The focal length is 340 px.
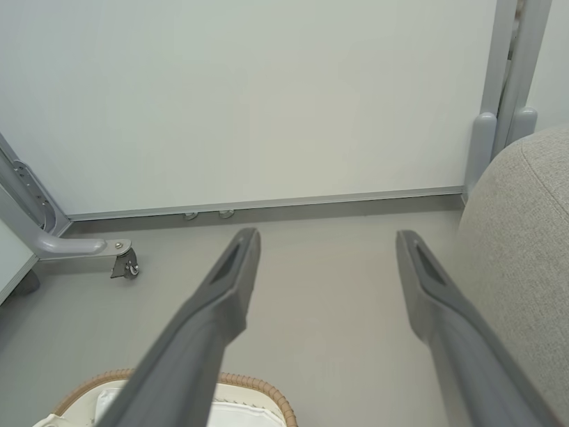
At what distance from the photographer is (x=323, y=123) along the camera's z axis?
632 millimetres

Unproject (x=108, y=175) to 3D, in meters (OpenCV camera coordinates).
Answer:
(-0.382, -0.082, 0.781)

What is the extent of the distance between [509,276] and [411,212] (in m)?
0.475

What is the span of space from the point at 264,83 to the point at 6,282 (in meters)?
0.637

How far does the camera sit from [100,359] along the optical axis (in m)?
0.635

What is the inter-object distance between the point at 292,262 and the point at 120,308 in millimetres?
356

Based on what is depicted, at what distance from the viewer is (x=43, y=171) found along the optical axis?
31.30 inches

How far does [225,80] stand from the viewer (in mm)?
606

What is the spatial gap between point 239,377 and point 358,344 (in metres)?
0.235

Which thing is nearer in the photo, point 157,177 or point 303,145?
point 303,145

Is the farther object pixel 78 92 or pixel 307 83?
pixel 78 92

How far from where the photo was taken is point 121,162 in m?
0.753

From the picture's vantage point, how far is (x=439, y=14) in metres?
0.494

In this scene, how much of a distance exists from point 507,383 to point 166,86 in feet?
2.214

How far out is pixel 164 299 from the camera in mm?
709

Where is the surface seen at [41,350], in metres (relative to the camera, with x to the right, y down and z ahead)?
(-0.459, 0.260, 0.679)

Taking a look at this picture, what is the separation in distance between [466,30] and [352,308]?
49.2 centimetres

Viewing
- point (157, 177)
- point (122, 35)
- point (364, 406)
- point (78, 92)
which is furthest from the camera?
point (157, 177)

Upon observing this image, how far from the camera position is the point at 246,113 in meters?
0.641

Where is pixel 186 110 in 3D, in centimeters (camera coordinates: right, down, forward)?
(-18.2, -19.2, 65.4)

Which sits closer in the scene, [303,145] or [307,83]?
[307,83]

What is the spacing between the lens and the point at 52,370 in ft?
2.095

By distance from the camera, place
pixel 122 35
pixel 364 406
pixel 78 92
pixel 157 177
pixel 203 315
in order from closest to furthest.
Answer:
pixel 203 315
pixel 364 406
pixel 122 35
pixel 78 92
pixel 157 177
